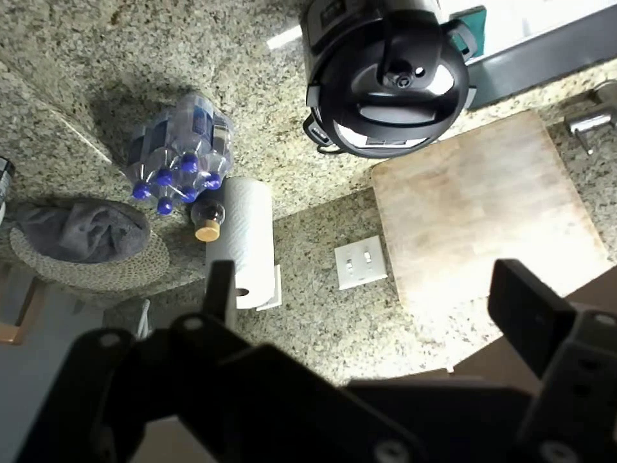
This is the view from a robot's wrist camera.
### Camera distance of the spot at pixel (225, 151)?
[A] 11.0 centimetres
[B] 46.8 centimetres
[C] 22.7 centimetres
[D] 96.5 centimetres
[D]

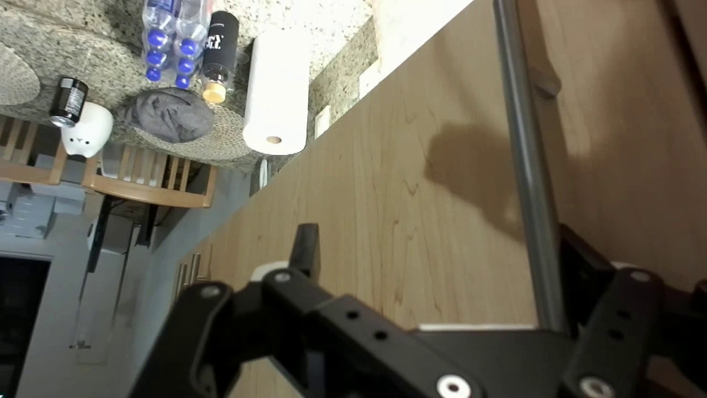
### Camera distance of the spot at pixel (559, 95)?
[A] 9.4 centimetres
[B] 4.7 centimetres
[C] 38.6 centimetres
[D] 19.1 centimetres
[D]

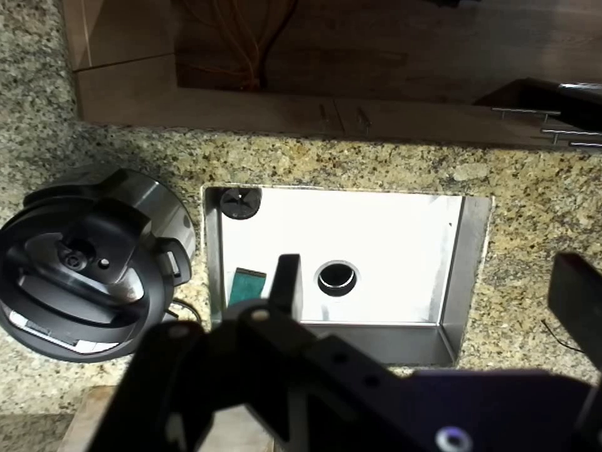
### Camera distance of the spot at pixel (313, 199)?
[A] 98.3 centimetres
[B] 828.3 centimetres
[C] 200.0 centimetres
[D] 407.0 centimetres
[A]

